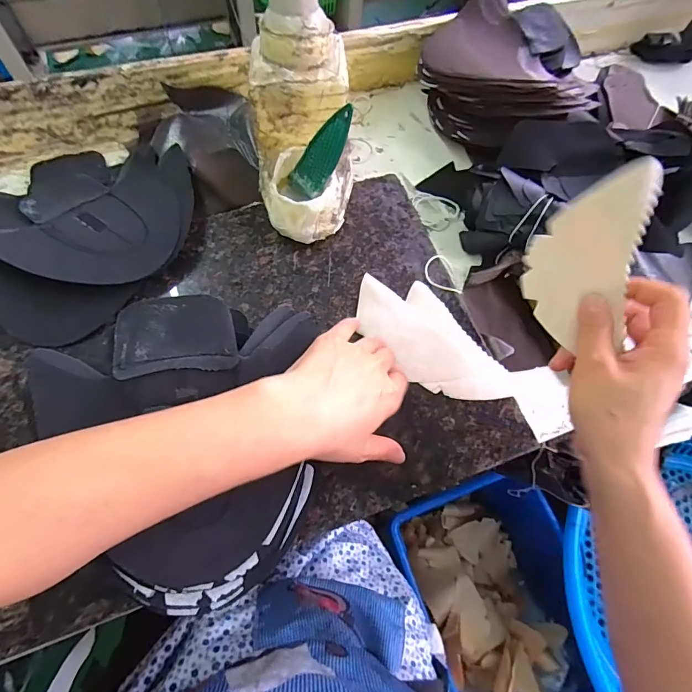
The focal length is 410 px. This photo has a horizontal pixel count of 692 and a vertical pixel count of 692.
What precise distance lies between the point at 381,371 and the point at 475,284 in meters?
0.226

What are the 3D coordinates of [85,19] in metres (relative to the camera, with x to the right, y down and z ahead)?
(-0.979, -1.226, 1.538)

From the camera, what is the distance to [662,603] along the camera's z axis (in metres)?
0.252

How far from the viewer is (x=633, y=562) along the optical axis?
0.265 m

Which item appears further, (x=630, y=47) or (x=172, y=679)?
(x=630, y=47)

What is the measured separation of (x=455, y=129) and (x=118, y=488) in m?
0.549

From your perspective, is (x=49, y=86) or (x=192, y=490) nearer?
(x=192, y=490)

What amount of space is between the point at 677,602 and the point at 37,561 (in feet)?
1.152

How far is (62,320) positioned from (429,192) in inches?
18.09

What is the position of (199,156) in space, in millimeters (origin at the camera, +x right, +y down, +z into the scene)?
(-178, -229, 496)

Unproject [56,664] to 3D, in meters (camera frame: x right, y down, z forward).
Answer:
(-0.666, 0.731, 0.941)

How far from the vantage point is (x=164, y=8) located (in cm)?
151.5

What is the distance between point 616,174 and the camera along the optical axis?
0.295 m

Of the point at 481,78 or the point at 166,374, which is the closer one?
the point at 166,374

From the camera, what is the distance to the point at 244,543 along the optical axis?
0.914 ft

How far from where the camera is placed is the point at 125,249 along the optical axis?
0.424 metres

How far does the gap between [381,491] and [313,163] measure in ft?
1.083

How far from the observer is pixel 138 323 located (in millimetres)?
307

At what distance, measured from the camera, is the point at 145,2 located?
1.565 m

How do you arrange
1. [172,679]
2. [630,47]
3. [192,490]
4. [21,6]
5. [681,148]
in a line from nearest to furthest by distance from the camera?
[192,490], [172,679], [681,148], [630,47], [21,6]

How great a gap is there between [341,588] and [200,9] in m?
1.965

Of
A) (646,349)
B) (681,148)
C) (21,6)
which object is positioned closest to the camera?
(646,349)

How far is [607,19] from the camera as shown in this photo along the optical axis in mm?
645
